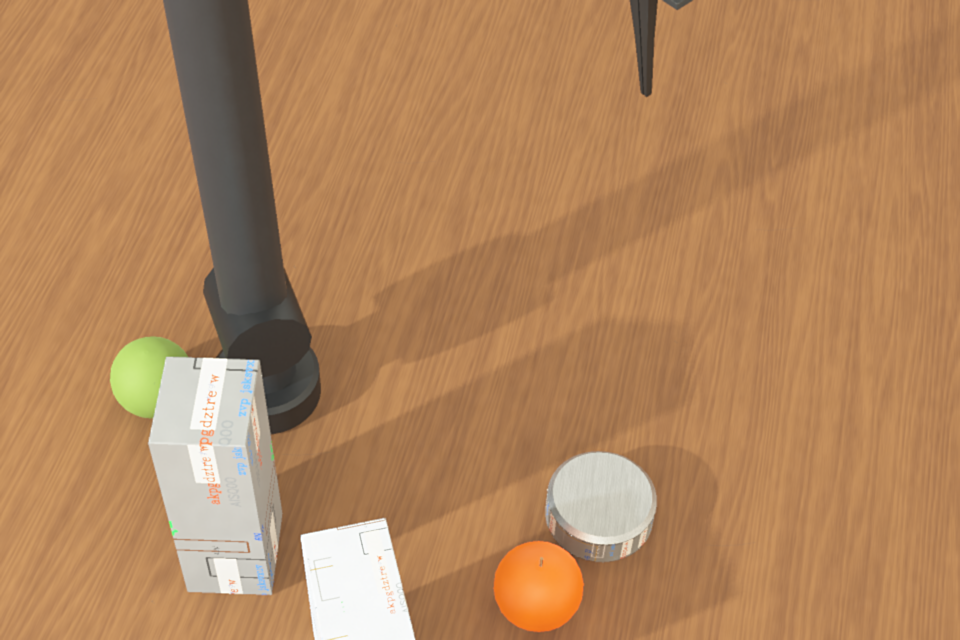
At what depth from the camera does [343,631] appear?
933 mm

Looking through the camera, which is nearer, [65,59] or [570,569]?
[570,569]

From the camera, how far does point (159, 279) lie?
51.31 inches

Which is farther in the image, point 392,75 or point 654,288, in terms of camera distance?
point 392,75

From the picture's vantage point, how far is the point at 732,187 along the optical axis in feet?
4.58

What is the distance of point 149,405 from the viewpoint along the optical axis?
1168 mm

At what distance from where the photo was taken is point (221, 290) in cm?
109.8

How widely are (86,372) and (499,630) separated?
0.42 m

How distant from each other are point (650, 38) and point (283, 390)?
1.327 feet

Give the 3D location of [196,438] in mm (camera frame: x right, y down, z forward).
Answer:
(-185, 78, 956)

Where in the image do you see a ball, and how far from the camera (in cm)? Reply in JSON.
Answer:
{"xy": [141, 373], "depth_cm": 116.0}

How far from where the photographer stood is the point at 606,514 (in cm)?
112.0

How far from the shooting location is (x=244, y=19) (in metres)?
0.91

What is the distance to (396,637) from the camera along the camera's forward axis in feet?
3.06

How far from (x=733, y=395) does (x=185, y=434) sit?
495 millimetres

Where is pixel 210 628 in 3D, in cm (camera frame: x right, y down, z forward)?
(-20.1, 23.0, 108.9)

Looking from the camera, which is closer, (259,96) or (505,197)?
(259,96)

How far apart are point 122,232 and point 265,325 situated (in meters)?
0.30
